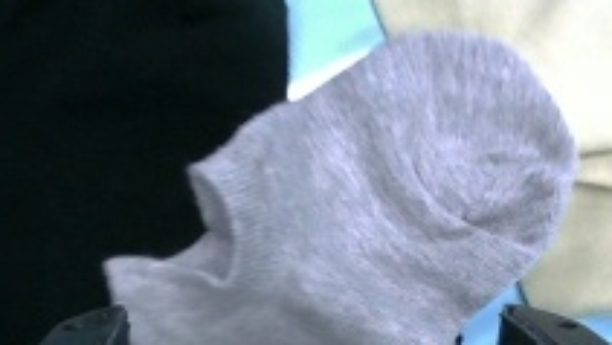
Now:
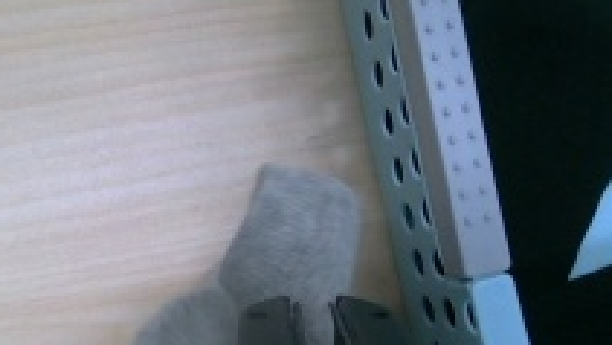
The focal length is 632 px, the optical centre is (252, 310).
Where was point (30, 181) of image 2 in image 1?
out of view
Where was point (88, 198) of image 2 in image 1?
out of view
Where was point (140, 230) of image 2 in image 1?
out of view
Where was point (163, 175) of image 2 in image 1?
out of view
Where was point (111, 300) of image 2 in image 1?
out of view
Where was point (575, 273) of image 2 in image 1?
out of view
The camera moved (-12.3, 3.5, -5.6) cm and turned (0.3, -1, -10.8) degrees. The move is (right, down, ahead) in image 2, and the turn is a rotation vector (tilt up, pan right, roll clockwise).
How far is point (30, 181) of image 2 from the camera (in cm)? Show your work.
Match in image 1: out of view, so can't triangulate
Depth ≈ 19.8 cm
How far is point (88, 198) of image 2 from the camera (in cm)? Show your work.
Match in image 1: out of view, so can't triangulate
Depth ≈ 20.1 cm
